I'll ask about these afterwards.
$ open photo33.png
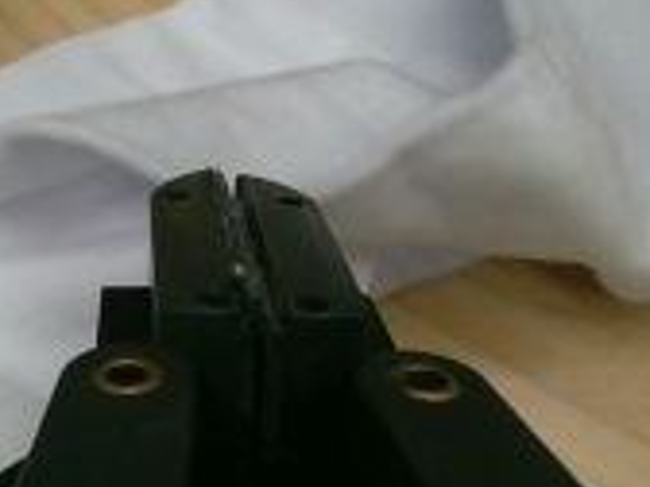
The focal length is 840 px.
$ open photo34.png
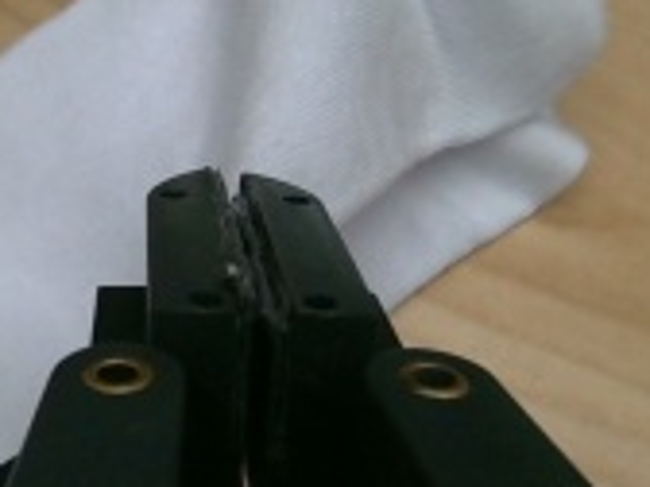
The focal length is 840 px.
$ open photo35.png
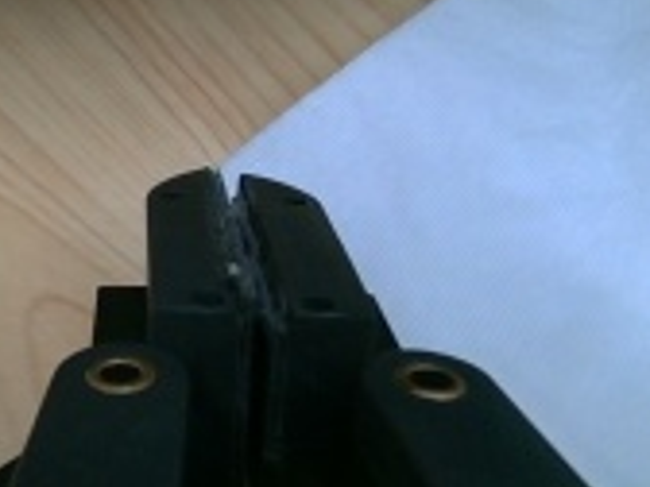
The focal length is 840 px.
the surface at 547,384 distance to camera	6 inches
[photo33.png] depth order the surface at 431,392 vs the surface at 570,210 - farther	the surface at 570,210
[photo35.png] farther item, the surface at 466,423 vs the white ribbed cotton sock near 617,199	the white ribbed cotton sock near 617,199
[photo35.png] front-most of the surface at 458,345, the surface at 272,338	the surface at 272,338
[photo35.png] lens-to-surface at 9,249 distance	6 inches
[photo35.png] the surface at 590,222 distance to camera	7 inches
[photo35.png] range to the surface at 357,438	3 inches
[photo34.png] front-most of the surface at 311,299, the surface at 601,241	the surface at 311,299
